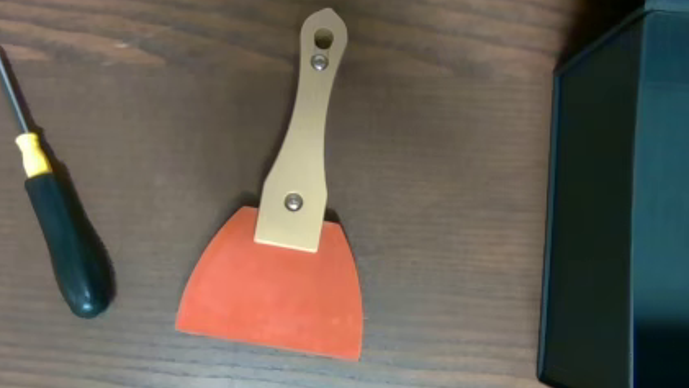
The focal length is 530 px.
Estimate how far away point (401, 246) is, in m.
0.298
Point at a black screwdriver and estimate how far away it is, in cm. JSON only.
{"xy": [76, 251], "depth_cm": 26.5}
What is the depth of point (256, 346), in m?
0.291
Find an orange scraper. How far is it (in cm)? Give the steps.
Pixel: (272, 293)
Opposite edges: (267, 344), (322, 10)
Span in the image = √((322 − 267)² + (344 − 10)²) = 338 px
Actual span ≈ 17.8 cm
Distance = focal length × actual span / span in the image = 530 × 17.8 / 338 = 27.9 cm
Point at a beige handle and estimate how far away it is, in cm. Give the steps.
Pixel: (293, 198)
Opposite edges: (286, 246), (322, 10)
Span in the image = √((322 − 286)² + (246 − 10)²) = 239 px
Actual span ≈ 12.5 cm
Distance = focal length × actual span / span in the image = 530 × 12.5 / 239 = 27.7 cm
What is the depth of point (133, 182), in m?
0.285
